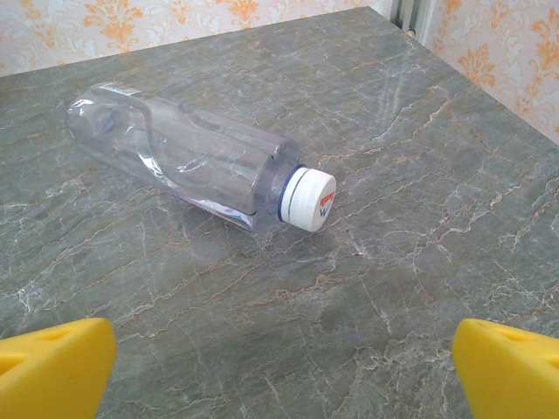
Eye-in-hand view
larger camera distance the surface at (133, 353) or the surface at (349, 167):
the surface at (349, 167)
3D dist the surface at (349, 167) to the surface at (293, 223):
79 millimeters
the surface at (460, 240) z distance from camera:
193 millimeters
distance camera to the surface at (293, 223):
180 millimeters
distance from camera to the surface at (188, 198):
198 millimeters
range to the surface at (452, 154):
239 millimeters
